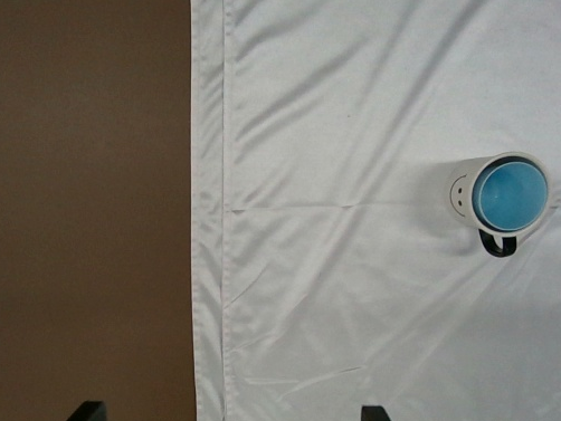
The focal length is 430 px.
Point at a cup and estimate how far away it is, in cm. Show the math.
Pixel: (497, 194)
Edge pixels: (466, 160), (535, 228)
Apparent size = √((535 - 466)² + (228 - 160)²) = 97 px
Real size ≈ 11.3 cm
Depth = focal length × real size / apparent size = 430 × 11.3 / 97 = 50.1 cm
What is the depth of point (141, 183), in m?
0.575
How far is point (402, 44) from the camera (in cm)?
53.4
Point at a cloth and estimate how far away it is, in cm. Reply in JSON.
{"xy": [345, 295], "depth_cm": 59.9}
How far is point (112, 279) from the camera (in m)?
0.602
